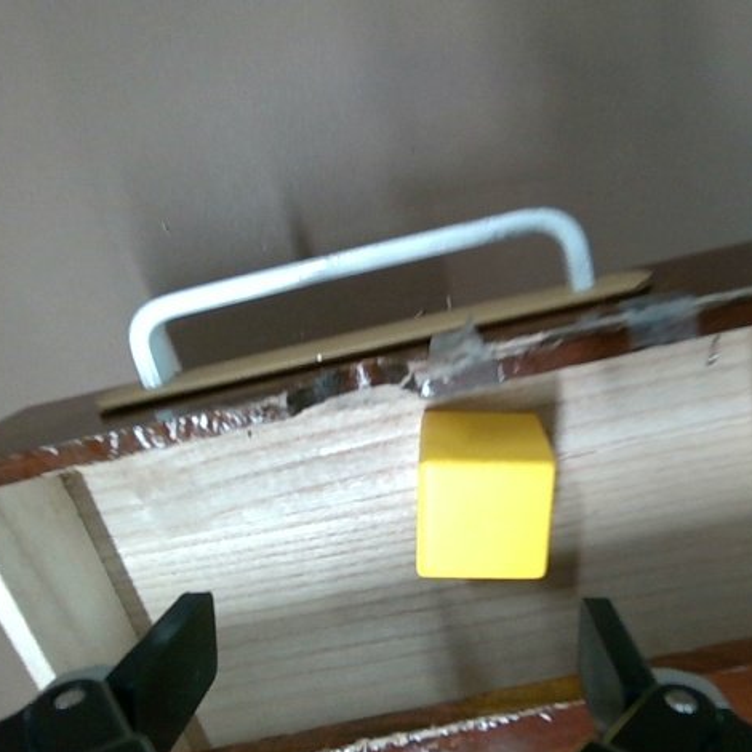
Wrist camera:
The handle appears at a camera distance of 0.228 m.
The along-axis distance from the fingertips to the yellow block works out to 0.055 m.
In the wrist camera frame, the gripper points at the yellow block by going up.
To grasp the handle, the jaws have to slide left.
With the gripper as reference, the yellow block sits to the right.
